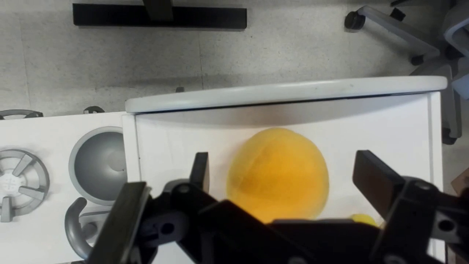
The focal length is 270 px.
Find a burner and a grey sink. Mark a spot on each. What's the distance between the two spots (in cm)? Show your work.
Burner: at (32, 191), depth ≈ 51.5 cm
Grey sink: at (99, 165), depth ≈ 58.1 cm
Difference across the image ≈ 10.4 cm
Depth difference = 58.1 - 51.5 = 6.6 cm
Straight-line distance = sqrt(difference across the image^2 + depth difference^2) = sqrt(10.4^2 + 6.6^2) = 12.3 cm
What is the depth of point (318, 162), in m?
0.166
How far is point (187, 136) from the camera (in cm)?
20.0
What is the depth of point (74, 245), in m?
0.398
